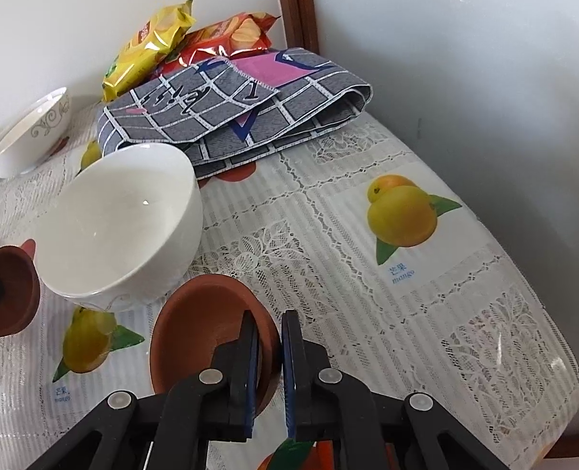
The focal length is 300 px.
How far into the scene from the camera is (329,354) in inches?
5.96

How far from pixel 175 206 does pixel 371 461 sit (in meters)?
0.186

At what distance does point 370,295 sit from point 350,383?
0.340 feet

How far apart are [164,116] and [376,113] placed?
0.347m

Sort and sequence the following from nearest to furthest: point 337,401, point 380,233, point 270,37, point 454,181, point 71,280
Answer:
point 337,401 → point 71,280 → point 380,233 → point 454,181 → point 270,37

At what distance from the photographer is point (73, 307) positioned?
0.180 m

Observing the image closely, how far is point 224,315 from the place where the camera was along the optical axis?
11.8cm

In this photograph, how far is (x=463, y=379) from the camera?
0.130 m

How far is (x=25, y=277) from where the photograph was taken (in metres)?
0.149

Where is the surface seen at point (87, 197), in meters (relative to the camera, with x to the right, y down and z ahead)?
(-0.151, -0.029, 0.183)

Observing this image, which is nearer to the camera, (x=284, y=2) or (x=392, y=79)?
(x=392, y=79)

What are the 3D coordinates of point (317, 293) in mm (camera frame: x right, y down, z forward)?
(17, 35, 174)

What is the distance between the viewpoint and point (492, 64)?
0.708 feet

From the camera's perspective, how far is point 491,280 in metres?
0.163

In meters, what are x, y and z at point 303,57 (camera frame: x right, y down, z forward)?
(0.018, -0.200, 0.290)

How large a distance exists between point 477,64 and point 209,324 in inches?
13.78

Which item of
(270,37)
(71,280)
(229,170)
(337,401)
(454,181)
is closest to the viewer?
(337,401)

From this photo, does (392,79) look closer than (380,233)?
No

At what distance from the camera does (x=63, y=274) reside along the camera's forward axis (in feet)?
0.472

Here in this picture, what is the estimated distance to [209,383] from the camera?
0.225 ft

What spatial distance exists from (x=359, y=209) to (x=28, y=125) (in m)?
0.582

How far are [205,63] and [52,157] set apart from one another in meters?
0.276

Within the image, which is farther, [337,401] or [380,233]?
[380,233]
